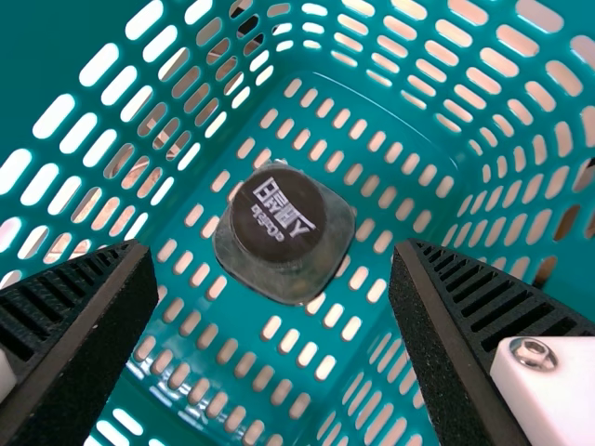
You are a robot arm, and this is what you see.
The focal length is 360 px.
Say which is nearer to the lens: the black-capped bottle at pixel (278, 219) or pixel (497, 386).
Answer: pixel (497, 386)
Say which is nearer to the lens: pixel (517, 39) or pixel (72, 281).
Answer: pixel (72, 281)
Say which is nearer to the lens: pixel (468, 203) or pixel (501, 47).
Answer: pixel (501, 47)
